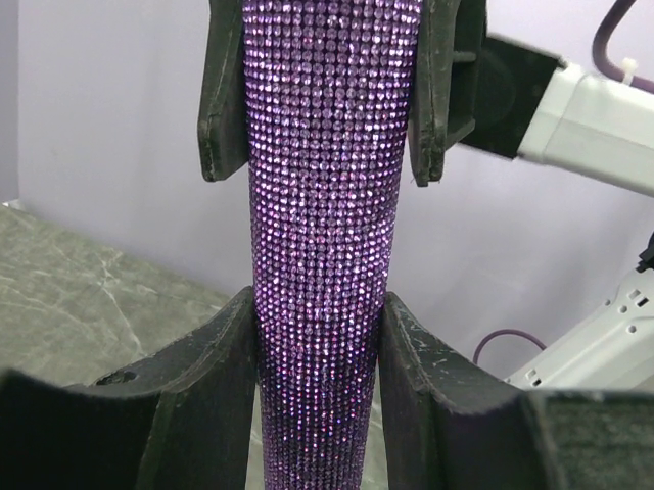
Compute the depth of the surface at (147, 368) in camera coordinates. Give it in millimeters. 82 mm
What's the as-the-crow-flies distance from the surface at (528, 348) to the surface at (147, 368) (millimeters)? 700 mm
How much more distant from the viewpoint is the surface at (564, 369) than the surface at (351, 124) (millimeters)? 250 mm
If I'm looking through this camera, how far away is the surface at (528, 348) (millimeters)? 673 mm
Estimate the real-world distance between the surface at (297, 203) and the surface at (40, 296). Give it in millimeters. 594 mm
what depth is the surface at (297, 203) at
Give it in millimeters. 110 mm
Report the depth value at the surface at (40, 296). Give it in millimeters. 575 mm
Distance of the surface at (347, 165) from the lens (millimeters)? 106 mm
